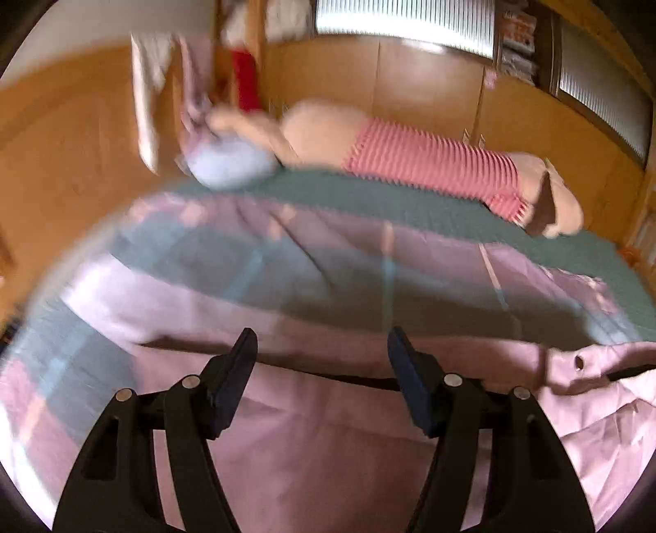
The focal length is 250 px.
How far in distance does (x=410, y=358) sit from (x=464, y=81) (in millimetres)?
971

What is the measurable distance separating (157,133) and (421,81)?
2.737 feet

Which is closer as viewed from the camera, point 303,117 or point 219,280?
point 219,280

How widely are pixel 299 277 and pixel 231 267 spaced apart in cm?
8.2

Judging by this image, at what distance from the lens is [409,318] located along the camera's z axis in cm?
21.5

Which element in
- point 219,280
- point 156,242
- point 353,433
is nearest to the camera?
point 353,433

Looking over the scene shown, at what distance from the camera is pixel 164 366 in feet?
0.523

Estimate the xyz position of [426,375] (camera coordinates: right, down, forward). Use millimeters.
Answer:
(34, 38, 77)

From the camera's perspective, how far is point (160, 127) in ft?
1.461

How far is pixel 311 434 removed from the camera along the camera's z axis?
128mm

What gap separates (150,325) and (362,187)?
1.481ft

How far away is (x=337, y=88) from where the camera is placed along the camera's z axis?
0.758m

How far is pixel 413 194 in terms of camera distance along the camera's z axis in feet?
1.634

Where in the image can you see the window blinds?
(405, 16)

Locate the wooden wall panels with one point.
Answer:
(61, 163)

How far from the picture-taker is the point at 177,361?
0.526 feet

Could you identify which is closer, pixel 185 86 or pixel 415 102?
pixel 185 86

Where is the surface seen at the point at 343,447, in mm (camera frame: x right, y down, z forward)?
(10, 106, 122)

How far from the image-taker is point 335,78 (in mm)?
735
